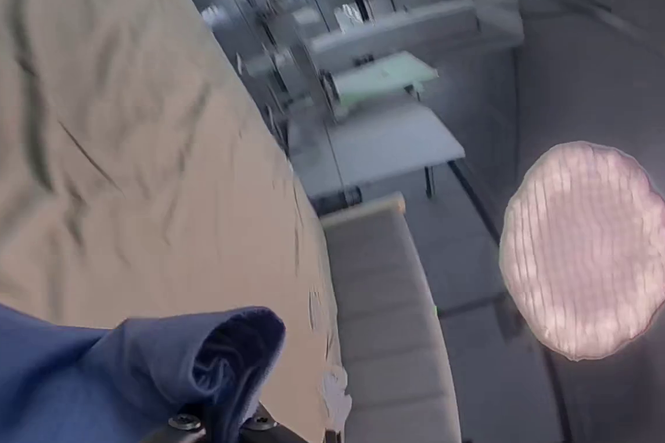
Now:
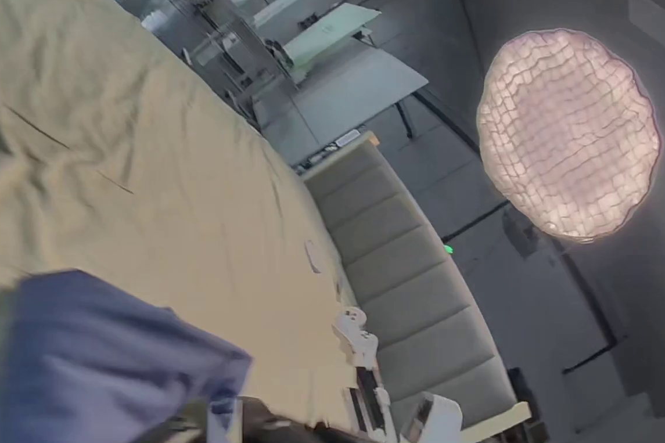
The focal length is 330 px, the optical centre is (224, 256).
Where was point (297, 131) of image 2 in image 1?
[324, 166]
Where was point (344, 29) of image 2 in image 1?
[398, 79]
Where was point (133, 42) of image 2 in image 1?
[201, 54]
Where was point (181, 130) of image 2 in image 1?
[225, 166]
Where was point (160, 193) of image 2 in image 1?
[193, 243]
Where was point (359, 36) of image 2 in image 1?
[409, 89]
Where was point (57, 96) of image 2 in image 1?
[113, 114]
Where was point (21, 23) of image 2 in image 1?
[91, 13]
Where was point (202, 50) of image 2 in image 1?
[254, 60]
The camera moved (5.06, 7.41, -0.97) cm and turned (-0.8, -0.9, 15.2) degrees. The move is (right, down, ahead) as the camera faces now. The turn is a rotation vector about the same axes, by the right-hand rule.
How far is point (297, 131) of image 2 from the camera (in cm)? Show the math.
Same point in image 1: (324, 166)
Lens distortion: too large to triangulate
Depth by eye: about 327.1 cm
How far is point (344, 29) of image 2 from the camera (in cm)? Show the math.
Same point in image 1: (398, 79)
Lens distortion: too large to triangulate
Depth by eye: about 329.1 cm
